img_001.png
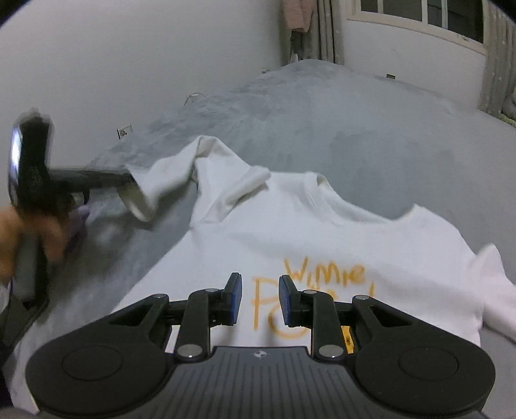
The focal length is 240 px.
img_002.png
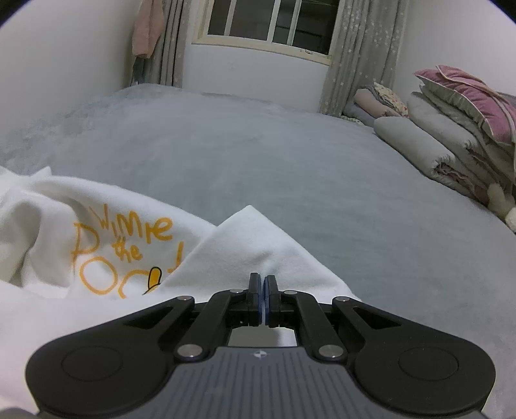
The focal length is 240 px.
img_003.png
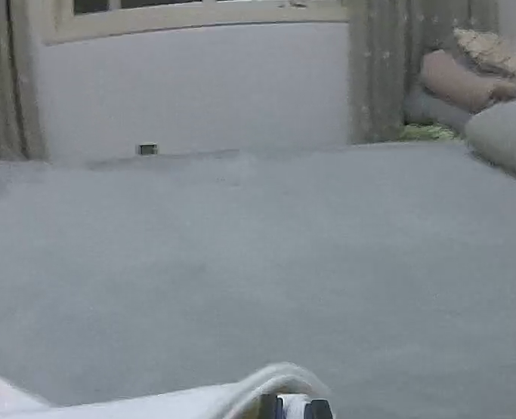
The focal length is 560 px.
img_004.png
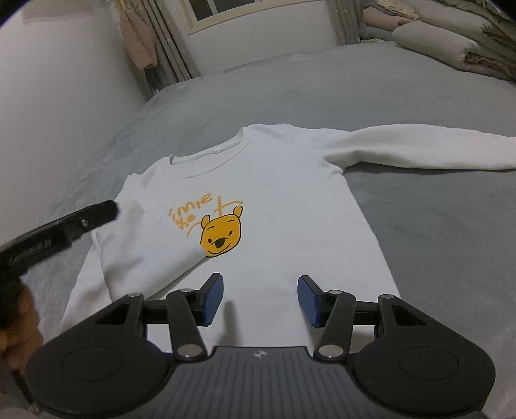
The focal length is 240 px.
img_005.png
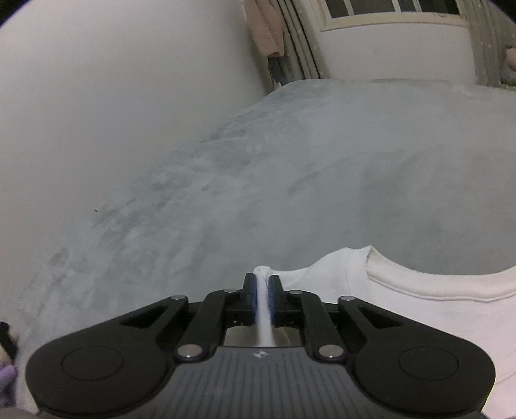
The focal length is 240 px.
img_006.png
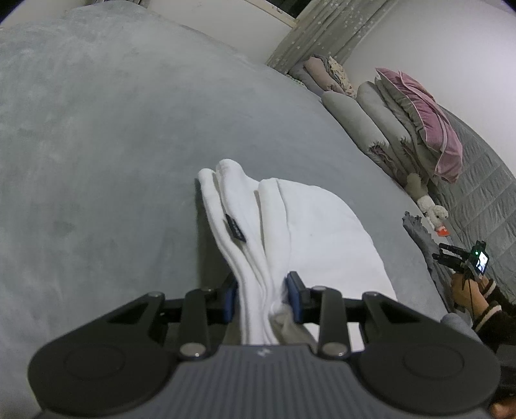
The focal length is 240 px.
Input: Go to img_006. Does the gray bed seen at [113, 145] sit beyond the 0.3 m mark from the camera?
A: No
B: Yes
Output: A: No
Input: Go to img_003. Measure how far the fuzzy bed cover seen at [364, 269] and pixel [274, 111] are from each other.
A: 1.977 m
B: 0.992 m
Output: A: 1.977 m
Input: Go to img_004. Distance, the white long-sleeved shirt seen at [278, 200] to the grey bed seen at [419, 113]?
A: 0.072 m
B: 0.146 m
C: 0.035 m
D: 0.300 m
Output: D: 0.300 m
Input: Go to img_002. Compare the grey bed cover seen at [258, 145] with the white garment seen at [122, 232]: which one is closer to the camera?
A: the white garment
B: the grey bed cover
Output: A: the white garment
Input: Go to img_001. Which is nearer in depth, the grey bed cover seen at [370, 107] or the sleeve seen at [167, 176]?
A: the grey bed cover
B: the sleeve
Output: B: the sleeve
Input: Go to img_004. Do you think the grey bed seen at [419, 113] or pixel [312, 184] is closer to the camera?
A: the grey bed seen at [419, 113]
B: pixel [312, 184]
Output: B: pixel [312, 184]
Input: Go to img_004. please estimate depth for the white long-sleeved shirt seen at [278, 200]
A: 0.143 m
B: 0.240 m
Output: B: 0.240 m
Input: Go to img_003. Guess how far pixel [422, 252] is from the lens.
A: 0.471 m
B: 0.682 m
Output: B: 0.682 m
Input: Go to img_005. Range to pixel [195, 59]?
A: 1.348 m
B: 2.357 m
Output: A: 1.348 m
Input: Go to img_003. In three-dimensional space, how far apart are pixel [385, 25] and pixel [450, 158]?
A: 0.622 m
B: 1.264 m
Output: B: 1.264 m
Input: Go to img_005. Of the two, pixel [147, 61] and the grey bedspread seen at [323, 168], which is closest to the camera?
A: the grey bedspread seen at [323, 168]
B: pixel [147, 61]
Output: A: the grey bedspread seen at [323, 168]
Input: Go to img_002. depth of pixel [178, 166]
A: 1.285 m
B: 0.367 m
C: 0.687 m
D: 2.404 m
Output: B: 0.367 m
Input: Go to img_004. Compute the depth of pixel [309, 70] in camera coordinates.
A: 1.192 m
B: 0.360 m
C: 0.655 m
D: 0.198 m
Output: C: 0.655 m
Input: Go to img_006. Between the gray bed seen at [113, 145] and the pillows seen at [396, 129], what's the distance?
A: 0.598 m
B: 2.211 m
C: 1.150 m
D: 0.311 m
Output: C: 1.150 m
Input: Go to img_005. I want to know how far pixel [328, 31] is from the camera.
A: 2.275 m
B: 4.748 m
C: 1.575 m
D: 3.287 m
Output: C: 1.575 m
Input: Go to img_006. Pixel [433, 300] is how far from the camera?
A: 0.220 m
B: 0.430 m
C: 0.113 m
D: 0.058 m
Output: B: 0.430 m
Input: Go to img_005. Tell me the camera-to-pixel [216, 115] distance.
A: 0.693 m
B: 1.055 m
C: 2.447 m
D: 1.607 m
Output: D: 1.607 m
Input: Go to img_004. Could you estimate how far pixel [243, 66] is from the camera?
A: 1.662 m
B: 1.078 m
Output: B: 1.078 m
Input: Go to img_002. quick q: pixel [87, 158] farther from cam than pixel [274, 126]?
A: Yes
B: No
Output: B: No
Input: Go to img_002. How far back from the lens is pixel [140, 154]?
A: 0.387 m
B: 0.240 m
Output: A: 0.387 m
